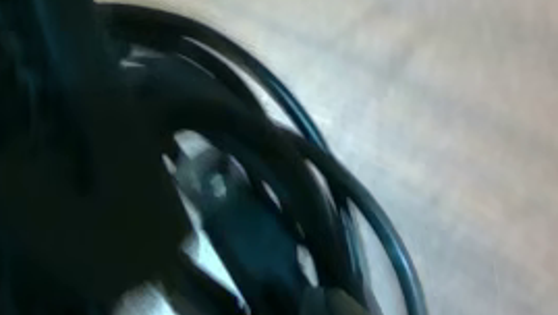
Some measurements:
<question>How do the point at (237, 34) and the point at (34, 54) compare, which is closer to the camera?</question>
<answer>point at (34, 54)</answer>
<question>How do the point at (420, 278) and the point at (77, 264) compare, which is closer to the camera?</question>
<answer>point at (77, 264)</answer>
<question>How do the point at (482, 170) and the point at (393, 67) compare, which is closer to the camera?</question>
<answer>point at (482, 170)</answer>
